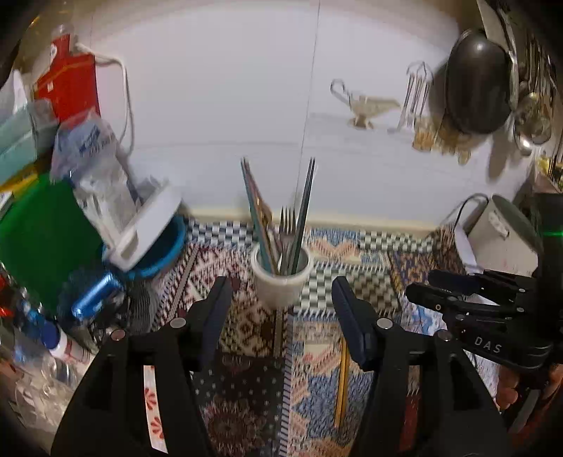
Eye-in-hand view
Depth to the spot at (123, 126), please. (in cm) Just the number.
31.0

Report the depth value at the spot at (451, 237). (in cm) Just the number.
38.1

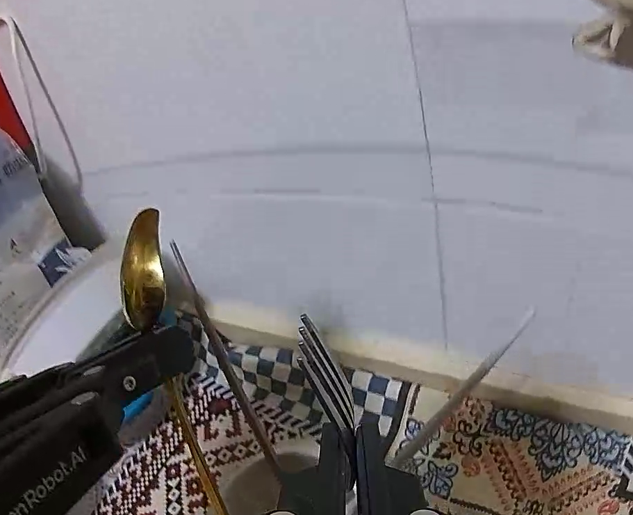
Depth to the spot at (175, 434), please. (in cm) Just the number.
34.7

Report the depth value at the spot at (286, 153). (in cm) Just the number.
25.2

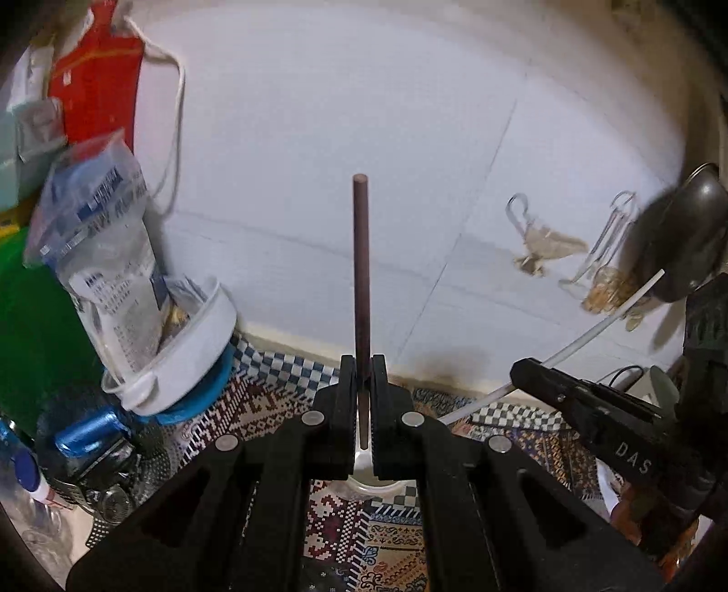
Depth to the spot at (255, 372), please. (in cm) Just the number.
37.2

Report the depth value at the spot at (444, 310). (in cm) Just the number.
33.6

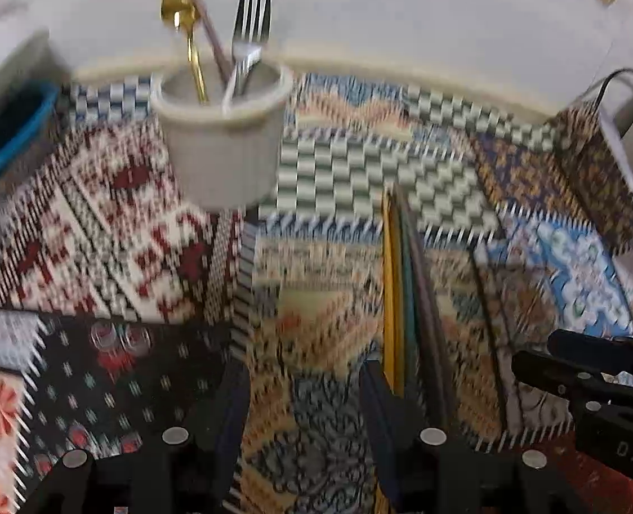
Depth to the spot at (51, 349), please. (in cm) Just the number.
17.3

Report the depth value at the spot at (456, 122). (in cm) Just the number.
36.2

